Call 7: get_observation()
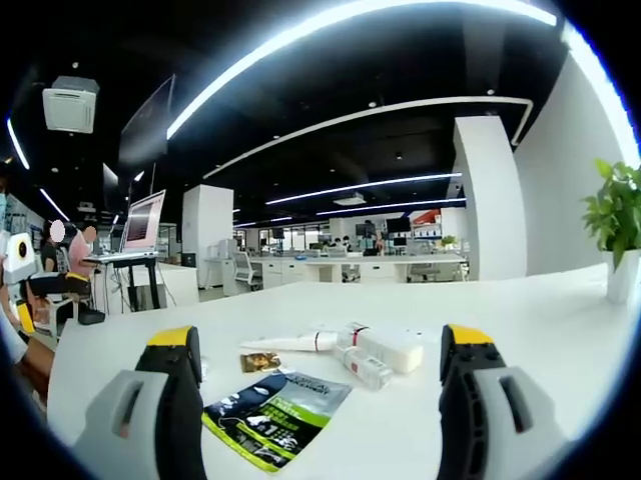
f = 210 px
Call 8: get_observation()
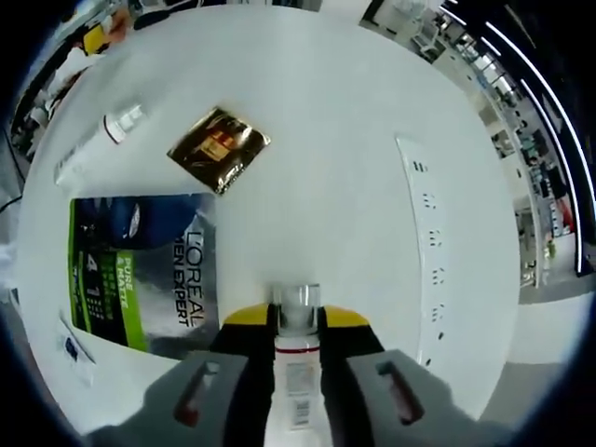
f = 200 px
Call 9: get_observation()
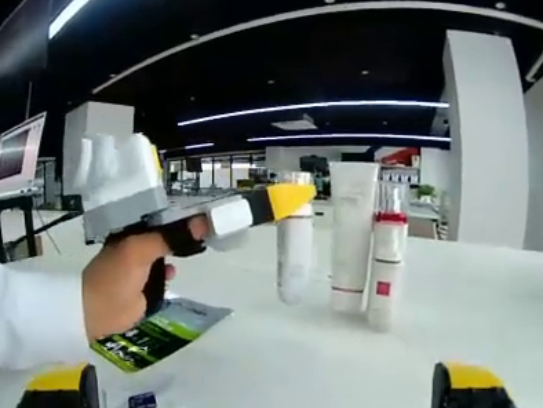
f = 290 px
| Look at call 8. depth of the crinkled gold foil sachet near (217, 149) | 0.14 m |
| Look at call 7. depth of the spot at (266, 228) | 4.99 m |
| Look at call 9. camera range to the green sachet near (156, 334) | 0.27 m |
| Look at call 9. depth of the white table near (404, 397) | 0.17 m |
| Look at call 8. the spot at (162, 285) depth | 0.11 m |
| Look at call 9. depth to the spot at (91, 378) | 0.08 m |
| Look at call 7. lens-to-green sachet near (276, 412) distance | 0.17 m |
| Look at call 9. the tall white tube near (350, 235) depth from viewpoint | 0.33 m |
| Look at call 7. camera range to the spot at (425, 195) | 4.44 m |
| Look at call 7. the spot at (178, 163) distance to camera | 3.49 m |
